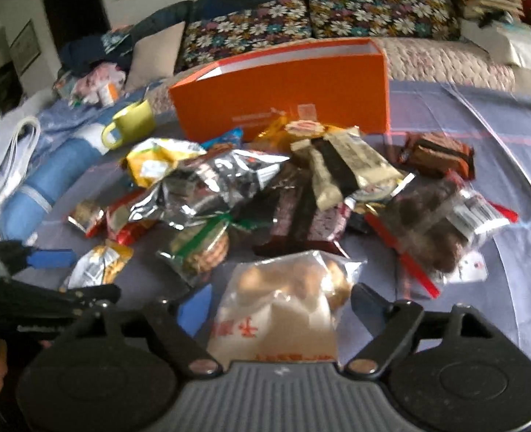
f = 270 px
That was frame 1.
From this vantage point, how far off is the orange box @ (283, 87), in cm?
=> 29.8 centimetres
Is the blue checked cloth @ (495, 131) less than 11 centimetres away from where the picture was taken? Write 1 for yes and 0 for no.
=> 0
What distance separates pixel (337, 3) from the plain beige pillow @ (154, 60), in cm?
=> 107.2 centimetres
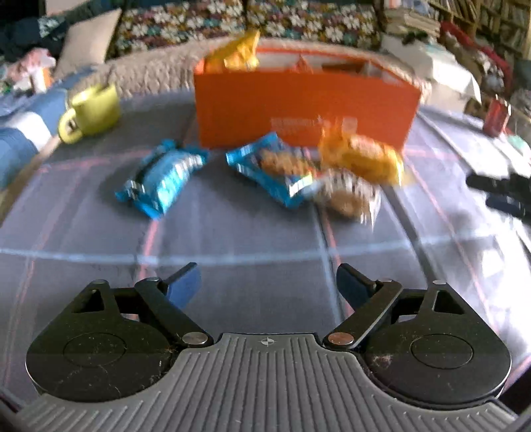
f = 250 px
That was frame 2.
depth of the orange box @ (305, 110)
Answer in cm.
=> 26.9 centimetres
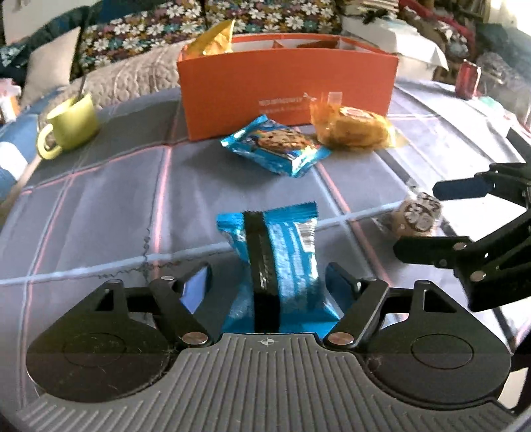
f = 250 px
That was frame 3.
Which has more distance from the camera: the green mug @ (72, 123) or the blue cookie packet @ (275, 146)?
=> the green mug
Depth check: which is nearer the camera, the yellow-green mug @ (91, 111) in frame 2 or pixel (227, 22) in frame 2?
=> the yellow-green mug @ (91, 111) in frame 2
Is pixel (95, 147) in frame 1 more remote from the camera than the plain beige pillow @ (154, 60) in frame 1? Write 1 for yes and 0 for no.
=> 0
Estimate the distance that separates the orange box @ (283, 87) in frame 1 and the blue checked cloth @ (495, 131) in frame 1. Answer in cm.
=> 29.8 centimetres
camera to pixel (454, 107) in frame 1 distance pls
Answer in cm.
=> 33.3 centimetres
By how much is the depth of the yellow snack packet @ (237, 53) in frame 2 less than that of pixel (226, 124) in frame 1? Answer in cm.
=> 7.6 centimetres
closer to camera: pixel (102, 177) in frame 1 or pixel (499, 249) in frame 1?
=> pixel (499, 249) in frame 1
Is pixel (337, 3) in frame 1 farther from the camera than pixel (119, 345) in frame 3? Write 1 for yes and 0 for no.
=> 1
